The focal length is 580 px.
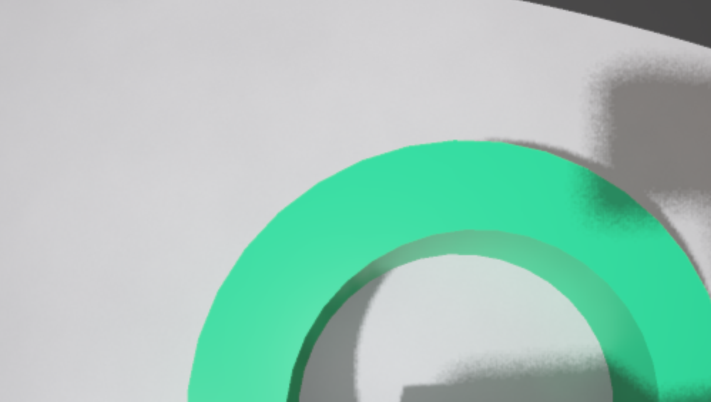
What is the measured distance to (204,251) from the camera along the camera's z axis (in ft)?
0.46

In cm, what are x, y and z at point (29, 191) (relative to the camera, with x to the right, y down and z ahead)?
(-9.0, -0.3, 14.4)

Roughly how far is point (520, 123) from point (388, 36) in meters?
0.04

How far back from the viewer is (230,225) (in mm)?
140

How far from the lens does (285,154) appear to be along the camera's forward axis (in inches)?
5.74

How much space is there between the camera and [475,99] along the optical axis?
15.0 cm

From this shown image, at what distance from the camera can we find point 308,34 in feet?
0.51

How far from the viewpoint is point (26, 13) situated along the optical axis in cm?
16.2

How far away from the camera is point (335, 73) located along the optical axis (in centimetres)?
15.3

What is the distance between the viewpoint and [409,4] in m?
0.16

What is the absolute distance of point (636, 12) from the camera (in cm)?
16.1

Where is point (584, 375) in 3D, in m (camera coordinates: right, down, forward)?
(0.055, 0.042, 0.129)

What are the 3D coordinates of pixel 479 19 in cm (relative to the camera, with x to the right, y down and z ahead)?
(3.5, -5.2, 15.8)
